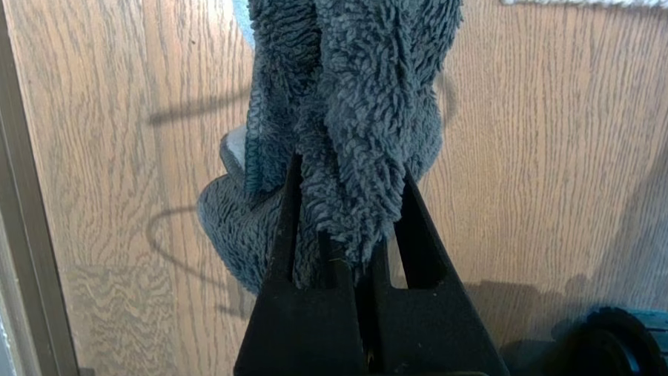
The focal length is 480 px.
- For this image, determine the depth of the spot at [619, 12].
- 39.8 cm.
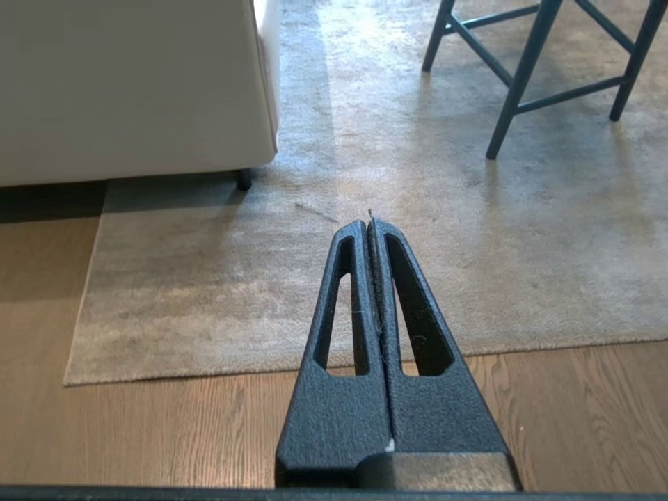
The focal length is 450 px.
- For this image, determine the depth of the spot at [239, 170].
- 104.0 cm.
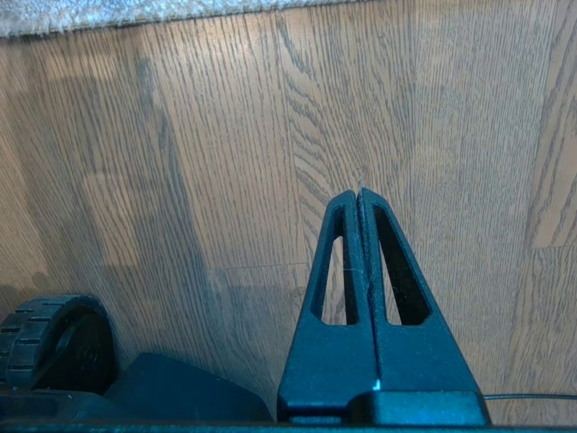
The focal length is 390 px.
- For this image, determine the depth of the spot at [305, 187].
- 41.4 cm.
